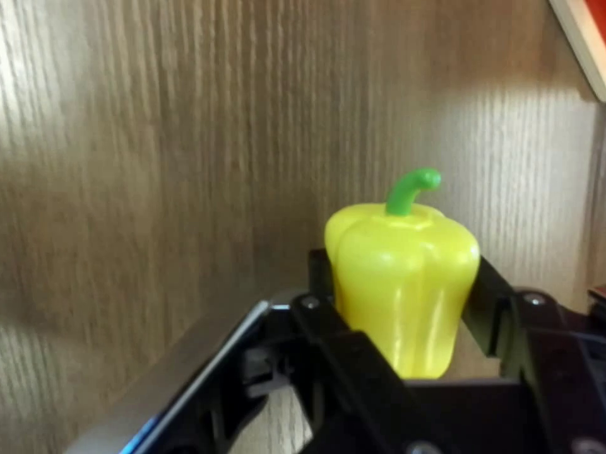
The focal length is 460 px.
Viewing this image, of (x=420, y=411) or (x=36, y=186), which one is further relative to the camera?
(x=36, y=186)

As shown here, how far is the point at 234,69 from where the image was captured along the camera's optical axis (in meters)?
0.168

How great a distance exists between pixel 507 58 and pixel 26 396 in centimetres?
23.4

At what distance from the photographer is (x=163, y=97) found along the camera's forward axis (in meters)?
0.164

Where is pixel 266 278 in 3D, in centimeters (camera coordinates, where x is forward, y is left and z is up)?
(18.9, 1.5, -2.1)

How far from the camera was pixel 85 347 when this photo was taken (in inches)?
6.88

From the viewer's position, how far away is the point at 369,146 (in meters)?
0.189

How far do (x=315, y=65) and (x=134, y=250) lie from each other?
97 mm

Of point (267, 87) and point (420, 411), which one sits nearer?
point (420, 411)

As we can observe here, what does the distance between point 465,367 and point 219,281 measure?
5.21 inches

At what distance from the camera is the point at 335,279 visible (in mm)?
157

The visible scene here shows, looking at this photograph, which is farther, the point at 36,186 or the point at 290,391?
the point at 290,391

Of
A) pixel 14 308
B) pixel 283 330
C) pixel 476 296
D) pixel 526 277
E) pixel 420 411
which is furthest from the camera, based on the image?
pixel 526 277

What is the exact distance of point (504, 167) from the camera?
0.210 metres

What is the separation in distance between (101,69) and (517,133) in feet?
0.567

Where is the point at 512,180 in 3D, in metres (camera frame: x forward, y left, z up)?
(0.213, -0.099, 0.022)

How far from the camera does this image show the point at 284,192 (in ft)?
0.602

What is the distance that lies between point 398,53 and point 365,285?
0.321 feet

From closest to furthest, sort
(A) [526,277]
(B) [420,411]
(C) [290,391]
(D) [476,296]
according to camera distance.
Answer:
(B) [420,411] < (D) [476,296] < (C) [290,391] < (A) [526,277]

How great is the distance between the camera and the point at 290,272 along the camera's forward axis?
19.1 cm

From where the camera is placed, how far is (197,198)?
0.175 metres

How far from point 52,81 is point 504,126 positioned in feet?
0.589

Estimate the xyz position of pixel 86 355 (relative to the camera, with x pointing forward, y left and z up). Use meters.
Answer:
(0.176, 0.080, -0.048)
